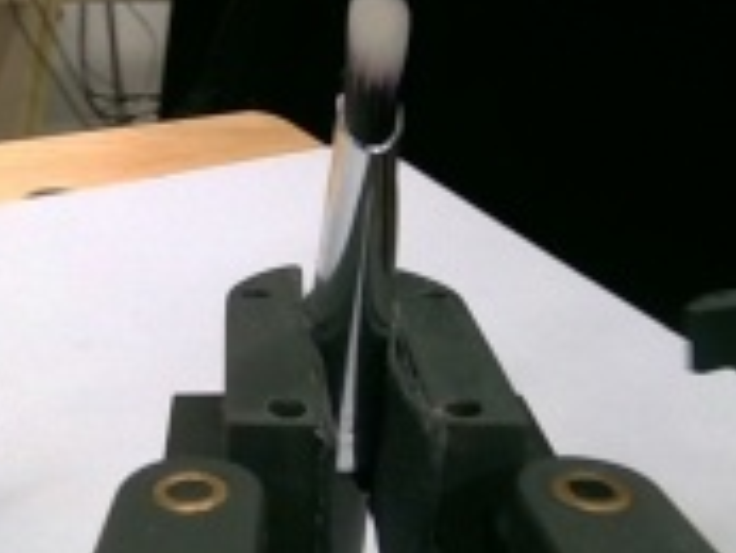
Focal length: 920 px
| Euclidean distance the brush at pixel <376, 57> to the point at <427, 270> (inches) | 18 |
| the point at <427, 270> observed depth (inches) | 22 |
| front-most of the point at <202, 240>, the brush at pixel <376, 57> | brush at pixel <376, 57> |
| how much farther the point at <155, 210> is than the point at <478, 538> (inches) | 17 |
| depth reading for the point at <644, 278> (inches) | 51 |
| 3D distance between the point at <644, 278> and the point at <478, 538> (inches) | 50 |
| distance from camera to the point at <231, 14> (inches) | 60 |
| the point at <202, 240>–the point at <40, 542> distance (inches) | 9 |
